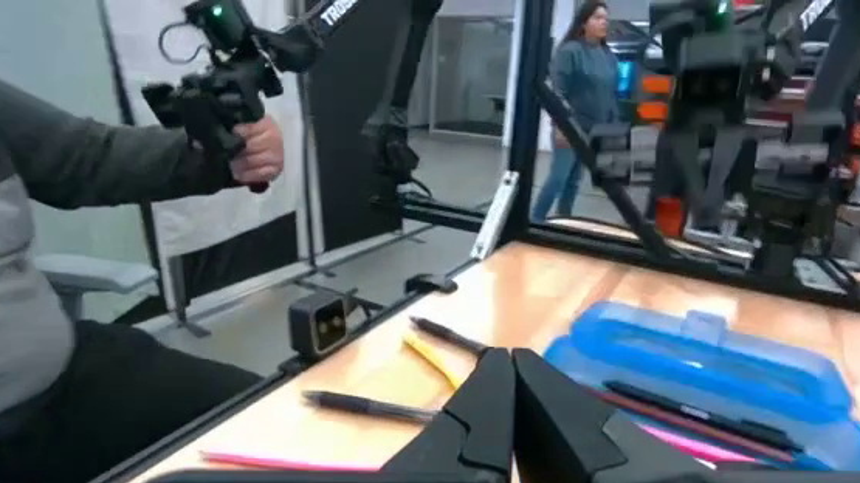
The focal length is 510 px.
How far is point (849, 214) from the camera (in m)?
1.874
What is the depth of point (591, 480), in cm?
5.7
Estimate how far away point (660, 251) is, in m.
0.712
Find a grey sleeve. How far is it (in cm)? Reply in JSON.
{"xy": [90, 163], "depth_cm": 57.7}
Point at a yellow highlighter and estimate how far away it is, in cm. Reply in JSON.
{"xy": [411, 339], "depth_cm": 47.9}
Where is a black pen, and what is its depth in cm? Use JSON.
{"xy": [335, 401], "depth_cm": 38.3}
